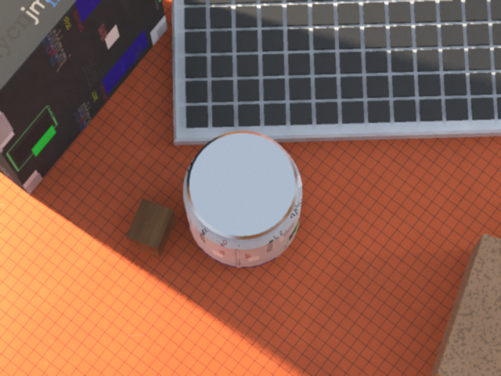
### Using depth, how far is the jar seen at x=243, y=199 from point x=453, y=93 in cm?
Roughly 19.7 cm.

### At what distance from the camera does the jar seen at x=243, y=199 appear in cm?
Roughly 101.1 cm.

### What's the distance from my viewpoint to the block seen at x=151, y=228 in cm?
Roughly 107.0 cm.

### Find the distance between the block seen at x=151, y=228 and point x=483, y=359. Answer in cm.
Roughly 24.8 cm.

### distance from point x=37, y=256 to point x=186, y=175 in cm?
Roughly 14.2 cm.

### Give the depth of point x=161, y=207 relative to the camera. Answer in cm.
Roughly 107.3 cm.

### Estimate how far from the lens point x=186, y=175 is. Answer in cm.
Roughly 103.5 cm.

